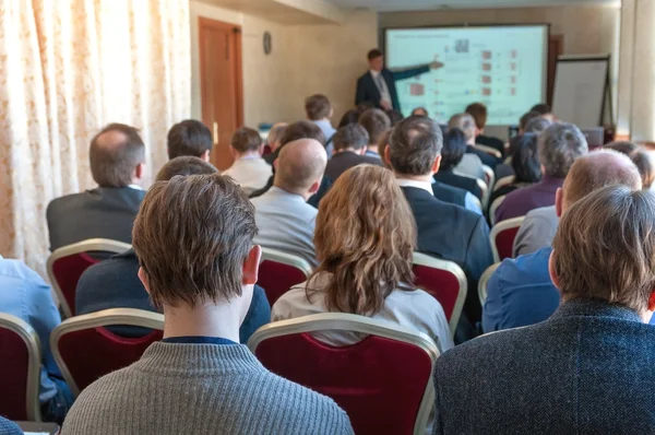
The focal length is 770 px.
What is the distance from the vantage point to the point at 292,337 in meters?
1.85

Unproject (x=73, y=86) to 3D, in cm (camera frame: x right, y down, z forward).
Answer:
(-168, -86, 505)

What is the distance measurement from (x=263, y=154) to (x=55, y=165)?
89.4 inches

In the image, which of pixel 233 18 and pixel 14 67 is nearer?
pixel 14 67

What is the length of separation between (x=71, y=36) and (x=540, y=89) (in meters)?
7.86

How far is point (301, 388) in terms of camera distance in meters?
1.23

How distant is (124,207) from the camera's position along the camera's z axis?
3.30 meters

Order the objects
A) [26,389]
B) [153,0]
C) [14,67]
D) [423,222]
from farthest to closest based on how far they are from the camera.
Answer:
1. [153,0]
2. [14,67]
3. [423,222]
4. [26,389]

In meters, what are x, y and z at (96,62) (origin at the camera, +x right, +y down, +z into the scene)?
(-1.56, -1.05, 5.19)

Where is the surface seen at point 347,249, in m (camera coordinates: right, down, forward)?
(0.06, 0.09, 2.17)

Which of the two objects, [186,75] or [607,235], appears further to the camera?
[186,75]

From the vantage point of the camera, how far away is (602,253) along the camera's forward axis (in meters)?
1.31

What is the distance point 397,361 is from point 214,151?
24.2 feet

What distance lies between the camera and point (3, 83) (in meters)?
4.32

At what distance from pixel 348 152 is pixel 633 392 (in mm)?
3914

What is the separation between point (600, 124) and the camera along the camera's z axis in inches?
433

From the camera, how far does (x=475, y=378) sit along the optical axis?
1.32 meters

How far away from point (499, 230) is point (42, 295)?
76.7 inches

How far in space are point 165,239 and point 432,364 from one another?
0.80 metres

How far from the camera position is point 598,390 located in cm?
123

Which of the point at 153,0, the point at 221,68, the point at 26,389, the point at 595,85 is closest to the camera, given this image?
the point at 26,389

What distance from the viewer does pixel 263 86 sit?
10.2 m

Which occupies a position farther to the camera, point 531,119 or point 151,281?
point 531,119
